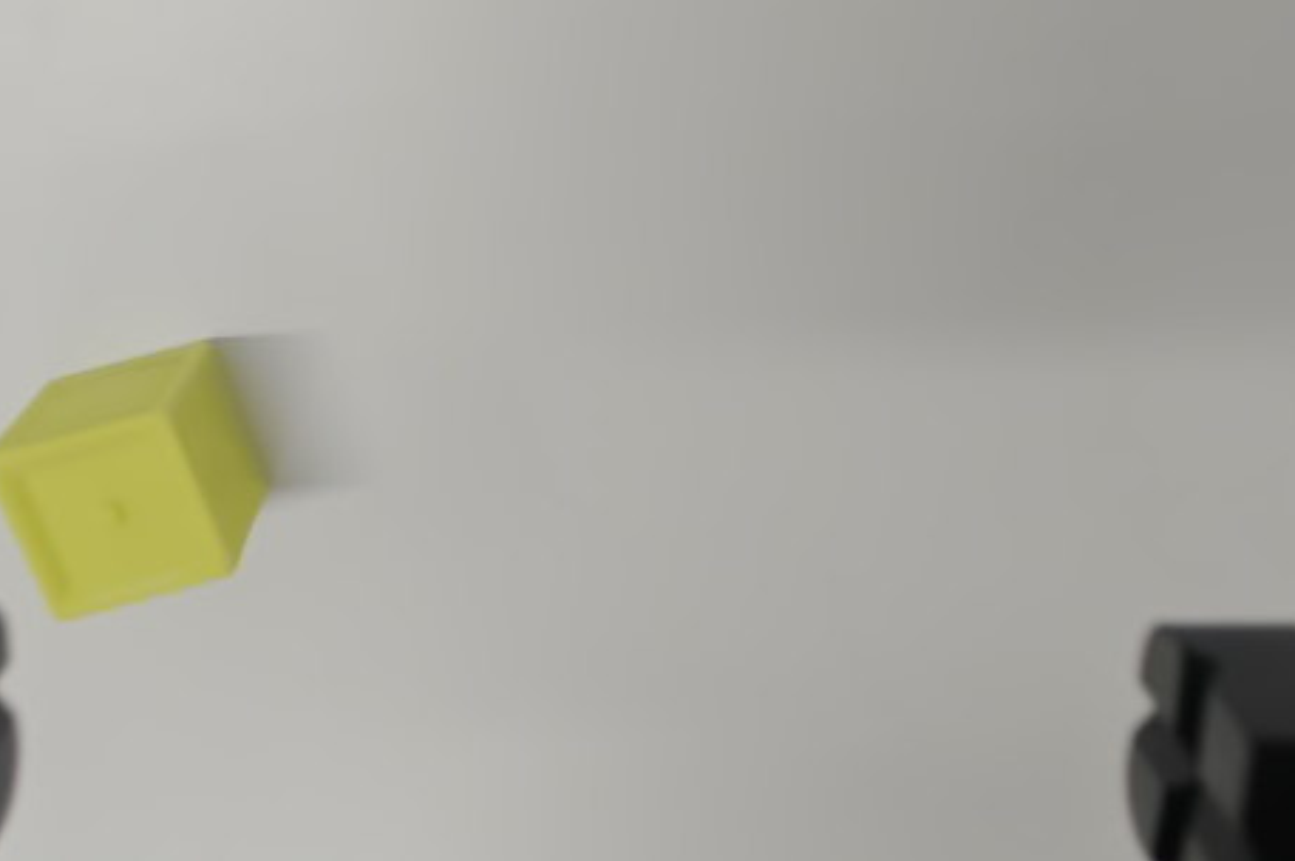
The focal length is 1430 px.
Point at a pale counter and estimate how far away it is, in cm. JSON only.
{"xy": [792, 12], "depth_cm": 41.5}
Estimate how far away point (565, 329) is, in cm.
44.5
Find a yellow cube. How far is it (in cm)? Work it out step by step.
Pixel: (126, 482)
Opposite edges: (6, 517), (253, 444)
Span in the image = √((253 - 6)² + (517 - 444)²) = 258 px
True span ≈ 7.4 cm
Depth = focal length × true span / span in the image = 1430 × 7.4 / 258 = 41.0 cm
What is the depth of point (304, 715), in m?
0.486
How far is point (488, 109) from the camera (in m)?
0.423
